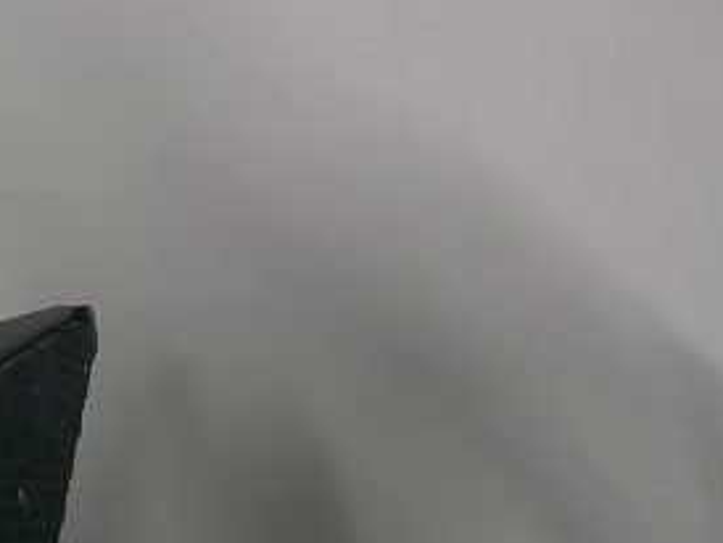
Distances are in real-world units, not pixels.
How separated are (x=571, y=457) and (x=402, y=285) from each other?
0.03 m

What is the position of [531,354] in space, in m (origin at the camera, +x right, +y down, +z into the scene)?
(0.023, 0.011, 0.139)

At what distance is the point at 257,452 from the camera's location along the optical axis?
0.13 meters

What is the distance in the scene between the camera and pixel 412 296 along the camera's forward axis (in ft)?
0.47

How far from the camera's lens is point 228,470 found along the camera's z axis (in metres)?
0.13

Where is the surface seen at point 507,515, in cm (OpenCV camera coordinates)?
(1.8, 2.9, 12.6)

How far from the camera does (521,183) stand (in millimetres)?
157

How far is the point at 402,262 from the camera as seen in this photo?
0.15 meters

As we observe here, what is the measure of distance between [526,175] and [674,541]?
59 mm

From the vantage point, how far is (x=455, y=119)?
0.16 m

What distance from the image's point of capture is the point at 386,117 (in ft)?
0.54

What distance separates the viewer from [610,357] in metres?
0.14

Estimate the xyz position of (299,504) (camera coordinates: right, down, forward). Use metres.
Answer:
(-0.007, 0.028, 0.124)

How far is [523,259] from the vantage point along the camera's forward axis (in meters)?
0.15
